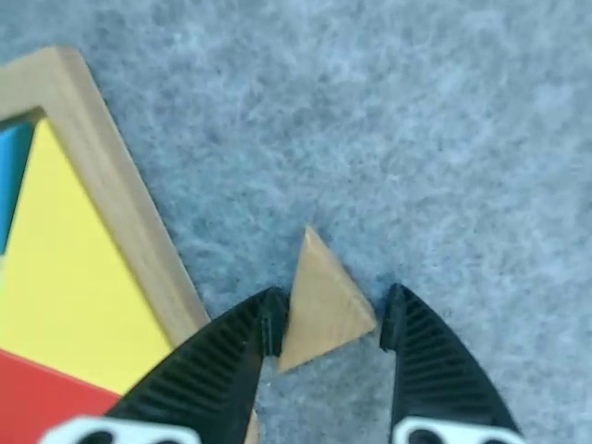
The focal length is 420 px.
How long would a straight line from the tan triangle seen at (323, 304) to point (578, 163) be (centimetres)? Roughly is fine. Around 7 cm.
Say the depth of the tan triangle seen at (323, 304). Use centimetres. Roughly is fine. 12 cm.
Point (499, 420) is how far from the camera (centimetres)? Roughly is fine. The depth is 8 cm.
Point (6, 330) closer than point (578, 163)? Return a boolean. false
